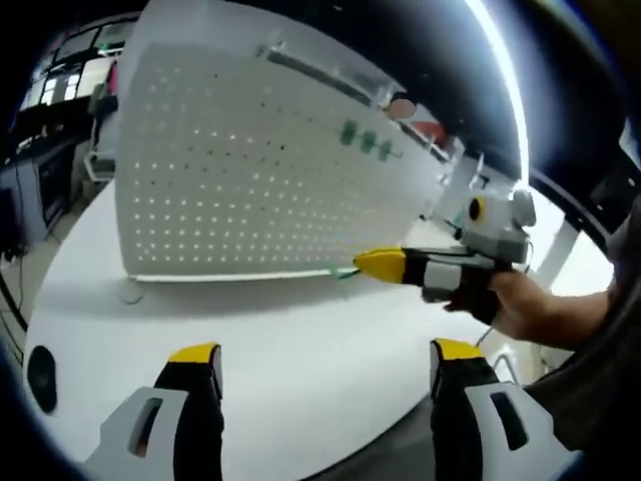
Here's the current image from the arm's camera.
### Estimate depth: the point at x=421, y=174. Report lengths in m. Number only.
0.495

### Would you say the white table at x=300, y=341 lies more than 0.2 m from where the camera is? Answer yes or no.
yes

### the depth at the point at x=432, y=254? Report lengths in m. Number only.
0.201

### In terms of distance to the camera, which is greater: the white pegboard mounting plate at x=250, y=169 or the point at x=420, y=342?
point at x=420, y=342

